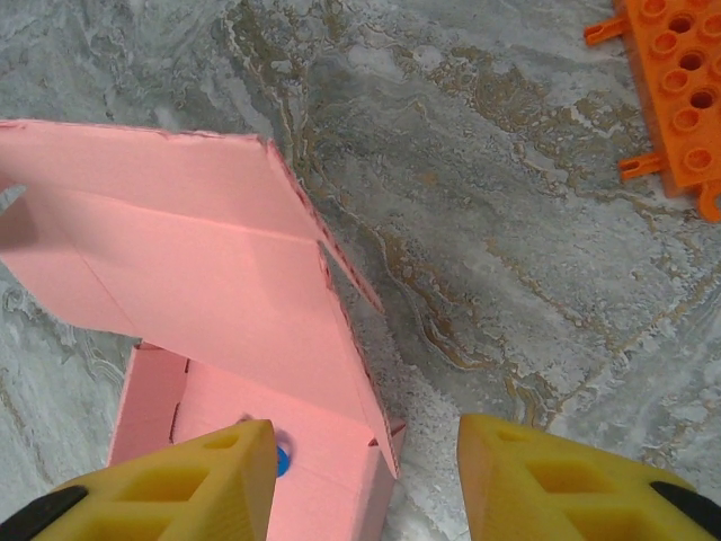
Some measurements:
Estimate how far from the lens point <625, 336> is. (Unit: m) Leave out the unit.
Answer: 0.185
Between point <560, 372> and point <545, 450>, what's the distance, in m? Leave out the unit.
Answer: 0.135
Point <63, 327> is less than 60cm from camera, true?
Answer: yes
